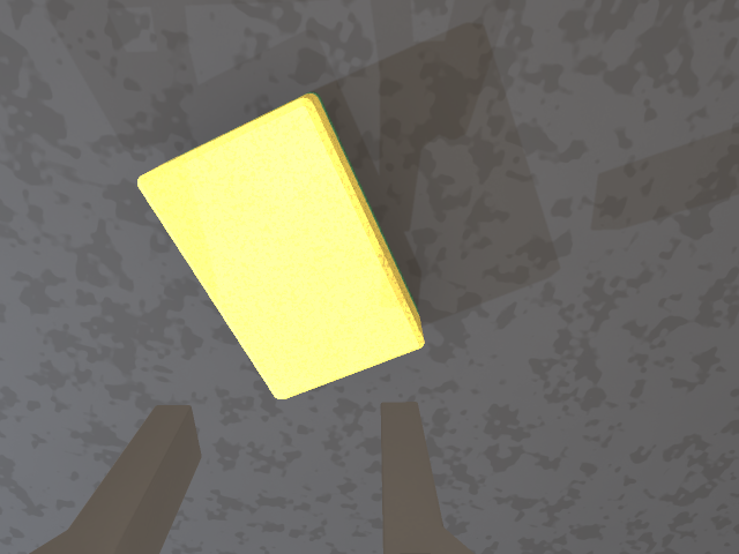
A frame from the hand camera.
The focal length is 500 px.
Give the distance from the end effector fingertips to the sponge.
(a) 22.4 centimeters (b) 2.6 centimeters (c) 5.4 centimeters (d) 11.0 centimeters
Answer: c
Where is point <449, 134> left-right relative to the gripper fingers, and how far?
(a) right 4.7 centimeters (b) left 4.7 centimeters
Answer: a
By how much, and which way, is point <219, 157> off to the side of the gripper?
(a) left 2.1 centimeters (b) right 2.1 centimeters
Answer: a
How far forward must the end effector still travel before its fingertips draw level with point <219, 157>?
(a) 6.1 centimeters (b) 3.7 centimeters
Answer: b
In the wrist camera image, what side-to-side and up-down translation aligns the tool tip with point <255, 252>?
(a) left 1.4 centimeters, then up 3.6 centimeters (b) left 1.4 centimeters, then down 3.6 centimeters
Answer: a
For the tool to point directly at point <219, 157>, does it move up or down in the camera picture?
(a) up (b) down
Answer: a
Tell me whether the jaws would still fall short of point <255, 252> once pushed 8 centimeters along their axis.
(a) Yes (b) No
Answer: b
